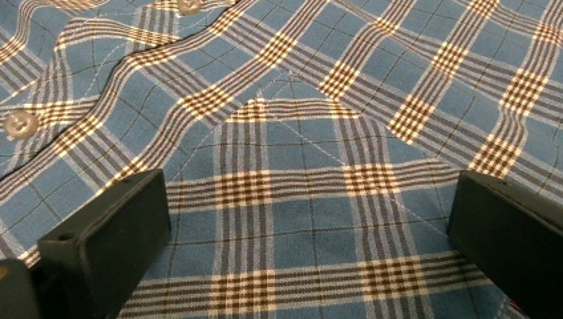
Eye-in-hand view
For the spot at (194, 96) versus the spot at (138, 177), closer to the camera is the spot at (138, 177).
The spot at (429, 137) and the spot at (239, 40) are 3.6 inches apart.
The distance between the camera and the spot at (340, 55) comes out to 5.0 inches.
